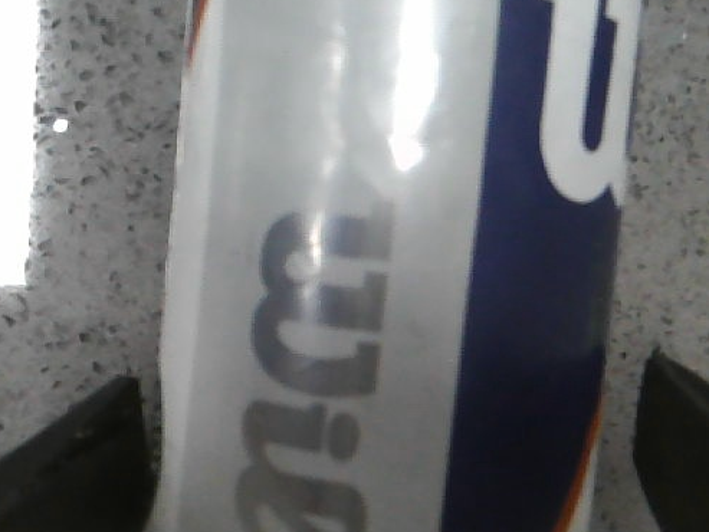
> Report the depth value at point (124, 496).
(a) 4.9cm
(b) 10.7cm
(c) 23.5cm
b
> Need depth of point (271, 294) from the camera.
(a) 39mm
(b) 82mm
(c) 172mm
b
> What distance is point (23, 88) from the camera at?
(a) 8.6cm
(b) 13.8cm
b
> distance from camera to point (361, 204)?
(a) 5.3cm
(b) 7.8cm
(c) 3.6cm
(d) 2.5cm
b
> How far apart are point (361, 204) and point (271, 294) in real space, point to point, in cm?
1.5cm.
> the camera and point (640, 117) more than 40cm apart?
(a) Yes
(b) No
b
